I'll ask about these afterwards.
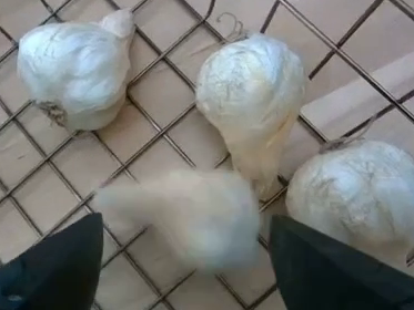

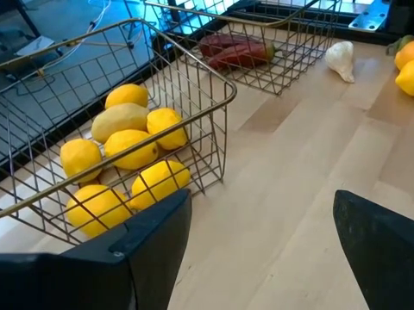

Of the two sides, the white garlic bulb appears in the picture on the right.
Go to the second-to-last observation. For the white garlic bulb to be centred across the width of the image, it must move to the right.
